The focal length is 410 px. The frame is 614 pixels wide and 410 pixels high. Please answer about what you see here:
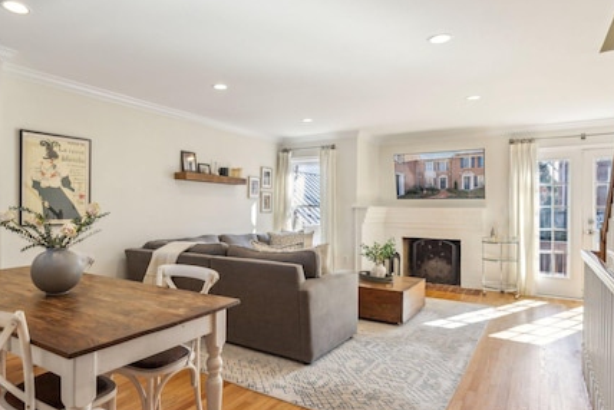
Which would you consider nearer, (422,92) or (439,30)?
(439,30)

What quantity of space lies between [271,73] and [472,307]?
145 inches

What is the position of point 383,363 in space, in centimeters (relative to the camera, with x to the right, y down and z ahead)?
(57, 123, 325)

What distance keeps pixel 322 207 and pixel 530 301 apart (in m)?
3.04

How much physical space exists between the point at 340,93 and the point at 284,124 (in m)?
1.62

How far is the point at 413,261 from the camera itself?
684cm

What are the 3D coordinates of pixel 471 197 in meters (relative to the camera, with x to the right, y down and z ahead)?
(2.40, -0.12, 6.42)

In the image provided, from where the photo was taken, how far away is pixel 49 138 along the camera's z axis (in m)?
3.44

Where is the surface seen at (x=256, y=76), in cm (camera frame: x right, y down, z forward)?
(-47, -114, 361)

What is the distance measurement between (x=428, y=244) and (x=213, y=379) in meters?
5.33

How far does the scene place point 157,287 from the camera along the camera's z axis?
2.22 metres

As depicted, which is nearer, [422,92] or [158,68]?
[158,68]

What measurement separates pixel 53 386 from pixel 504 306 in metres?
5.12

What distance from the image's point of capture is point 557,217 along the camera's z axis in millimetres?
5995

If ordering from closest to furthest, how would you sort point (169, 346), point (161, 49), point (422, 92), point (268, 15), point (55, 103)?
point (169, 346), point (268, 15), point (161, 49), point (55, 103), point (422, 92)

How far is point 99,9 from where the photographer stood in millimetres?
2291

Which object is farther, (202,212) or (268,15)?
(202,212)

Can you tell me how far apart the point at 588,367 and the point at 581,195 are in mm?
3562

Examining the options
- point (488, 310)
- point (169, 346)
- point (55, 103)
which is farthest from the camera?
point (488, 310)

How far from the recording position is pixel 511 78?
12.6 ft

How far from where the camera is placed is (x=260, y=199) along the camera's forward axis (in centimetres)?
648

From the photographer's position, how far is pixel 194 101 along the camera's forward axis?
4.38 m

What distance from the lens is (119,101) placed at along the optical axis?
4.10m
